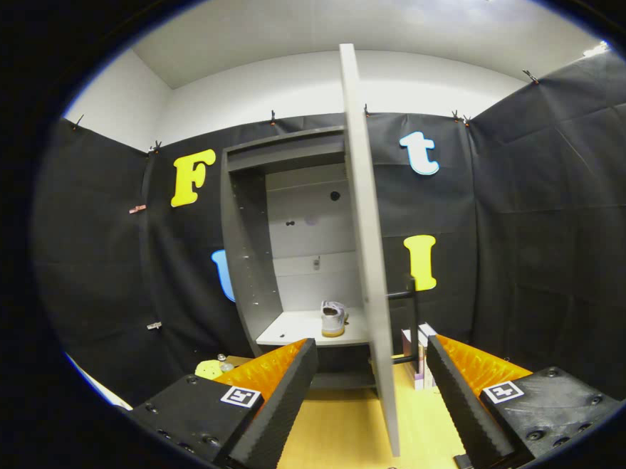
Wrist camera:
> How far does the camera sit from the spot at pixel <302, 319> (cm)? Number only.
74.9
> Can you estimate how far the spot at pixel <548, 253> is from the spot at pixel <458, 83> (cm)? Number only.
138.5
> How far do you reckon the spot at pixel <288, 315> is from the spot at pixel <302, 319> (cm)? Number only.
7.2
> The spot at pixel <496, 97> from the spot at pixel <484, 237>, distance (cm)? Number only.
123.9
